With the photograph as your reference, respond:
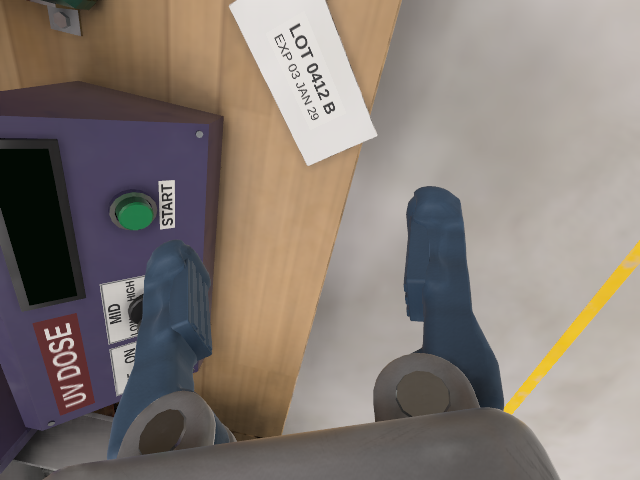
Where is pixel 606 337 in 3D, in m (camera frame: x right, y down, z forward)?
(1.203, 0.410, 1.446)

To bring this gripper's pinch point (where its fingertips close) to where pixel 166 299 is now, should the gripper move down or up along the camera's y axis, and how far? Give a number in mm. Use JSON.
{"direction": "down", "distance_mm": 18}

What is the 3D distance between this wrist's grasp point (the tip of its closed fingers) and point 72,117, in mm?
169

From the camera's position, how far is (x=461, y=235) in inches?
3.72

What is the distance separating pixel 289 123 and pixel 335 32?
0.07m

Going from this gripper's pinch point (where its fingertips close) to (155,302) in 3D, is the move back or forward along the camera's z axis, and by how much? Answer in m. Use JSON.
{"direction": "back", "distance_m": 0.021}

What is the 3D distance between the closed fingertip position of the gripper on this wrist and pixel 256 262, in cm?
21.9

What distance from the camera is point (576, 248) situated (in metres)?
1.26

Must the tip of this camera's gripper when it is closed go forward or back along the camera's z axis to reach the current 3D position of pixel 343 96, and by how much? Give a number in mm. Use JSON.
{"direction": "forward", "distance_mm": 126}

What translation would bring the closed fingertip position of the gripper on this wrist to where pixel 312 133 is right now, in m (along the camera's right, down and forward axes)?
(0.001, -0.081, 0.141)

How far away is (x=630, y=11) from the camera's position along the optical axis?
91.0 centimetres

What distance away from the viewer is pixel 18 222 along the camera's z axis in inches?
8.06

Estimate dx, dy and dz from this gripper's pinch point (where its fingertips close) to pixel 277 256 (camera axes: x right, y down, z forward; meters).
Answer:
(-0.034, 0.016, 0.205)

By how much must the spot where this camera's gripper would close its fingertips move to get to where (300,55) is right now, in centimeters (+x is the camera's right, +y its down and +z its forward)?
(-0.7, -12.7, 11.5)

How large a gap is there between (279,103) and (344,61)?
5.5cm

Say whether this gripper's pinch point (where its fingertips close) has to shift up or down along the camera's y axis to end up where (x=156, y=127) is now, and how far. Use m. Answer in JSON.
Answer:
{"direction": "up", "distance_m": 0.072}

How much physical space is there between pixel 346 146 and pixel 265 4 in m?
0.11

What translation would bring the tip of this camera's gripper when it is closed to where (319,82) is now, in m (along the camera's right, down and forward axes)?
(0.006, -0.112, 0.123)

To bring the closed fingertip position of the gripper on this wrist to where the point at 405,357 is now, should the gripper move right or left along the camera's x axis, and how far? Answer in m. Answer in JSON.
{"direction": "right", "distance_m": 0.023}

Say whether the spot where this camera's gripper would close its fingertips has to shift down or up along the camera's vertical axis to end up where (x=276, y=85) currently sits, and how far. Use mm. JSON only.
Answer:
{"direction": "up", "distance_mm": 111}
